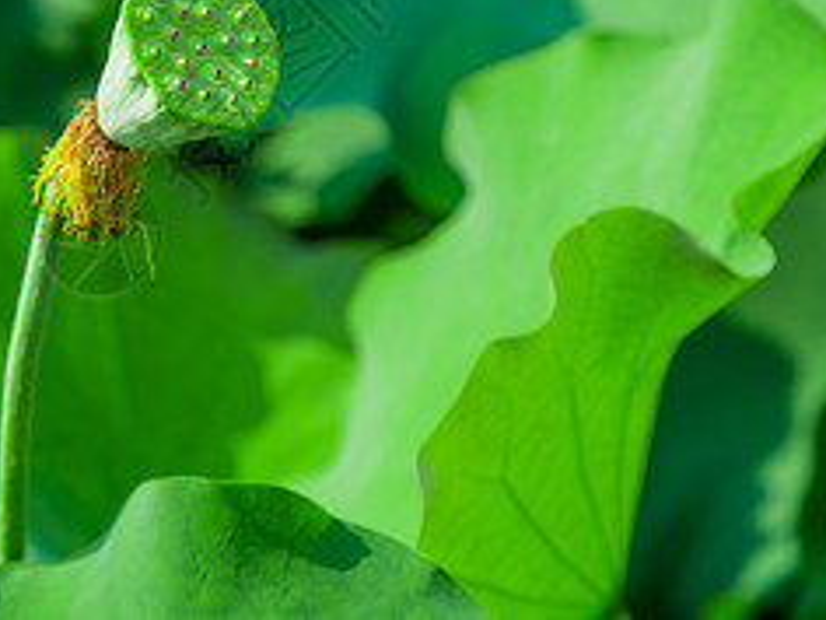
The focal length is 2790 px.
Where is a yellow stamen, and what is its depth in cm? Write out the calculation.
Pixel: (89, 180)
Edge pixels: (85, 103), (96, 239)
Size in the image = sqrt((96 - 85)**2 + (239 - 103)**2) = 136 px
Physical size ~ 5.5 cm
Depth = focal length * physical size / size in the image = 2790 * 5.5 / 136 = 112.8 cm
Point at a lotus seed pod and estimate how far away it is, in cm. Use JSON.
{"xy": [187, 61], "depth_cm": 110.1}
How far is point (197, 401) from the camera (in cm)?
164.0
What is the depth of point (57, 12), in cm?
211.7
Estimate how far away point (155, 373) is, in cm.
164.2
